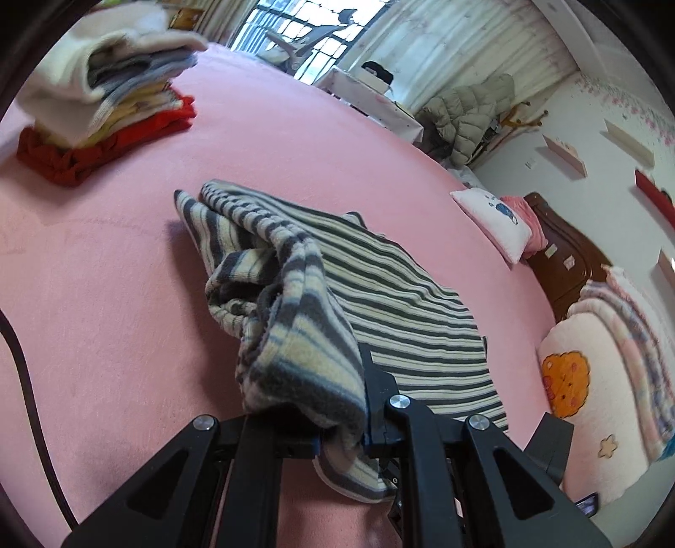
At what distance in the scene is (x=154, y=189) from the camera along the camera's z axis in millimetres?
218

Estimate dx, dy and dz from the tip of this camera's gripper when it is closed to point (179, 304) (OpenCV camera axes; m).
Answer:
(-0.124, -0.019, 0.048)

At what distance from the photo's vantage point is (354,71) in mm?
1433

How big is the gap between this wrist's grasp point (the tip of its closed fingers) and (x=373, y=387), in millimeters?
46

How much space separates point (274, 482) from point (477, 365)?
1.163 ft

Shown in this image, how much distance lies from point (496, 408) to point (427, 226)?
44.2 cm

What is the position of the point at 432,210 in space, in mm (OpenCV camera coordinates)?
(281, -215, 696)

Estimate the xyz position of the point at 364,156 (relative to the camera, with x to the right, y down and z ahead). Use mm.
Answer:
(77, -342, 631)

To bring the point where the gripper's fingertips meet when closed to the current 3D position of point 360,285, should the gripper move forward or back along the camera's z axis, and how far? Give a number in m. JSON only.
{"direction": "forward", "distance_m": 0.164}

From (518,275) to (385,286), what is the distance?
1011 mm

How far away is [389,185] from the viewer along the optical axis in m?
0.600

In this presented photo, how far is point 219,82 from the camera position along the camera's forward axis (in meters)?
0.468

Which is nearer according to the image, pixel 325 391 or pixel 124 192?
pixel 325 391

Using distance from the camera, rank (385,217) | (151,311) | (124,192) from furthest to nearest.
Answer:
(385,217) > (124,192) > (151,311)

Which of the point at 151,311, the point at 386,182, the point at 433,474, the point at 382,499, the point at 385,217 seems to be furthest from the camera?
the point at 386,182

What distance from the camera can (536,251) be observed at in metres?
1.113

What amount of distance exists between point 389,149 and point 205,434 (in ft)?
3.195

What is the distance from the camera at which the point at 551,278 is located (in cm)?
110.2

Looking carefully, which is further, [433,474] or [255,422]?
[255,422]

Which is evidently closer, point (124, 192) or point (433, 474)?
point (433, 474)

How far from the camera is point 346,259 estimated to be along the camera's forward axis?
0.979 feet

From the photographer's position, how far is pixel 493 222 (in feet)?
2.992

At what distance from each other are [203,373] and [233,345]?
3.5cm

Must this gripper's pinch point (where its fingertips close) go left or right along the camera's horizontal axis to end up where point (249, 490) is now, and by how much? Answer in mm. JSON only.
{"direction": "left", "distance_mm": 19}

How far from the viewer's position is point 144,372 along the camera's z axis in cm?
13.5

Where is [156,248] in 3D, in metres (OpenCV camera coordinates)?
(-0.159, -0.032, 0.189)
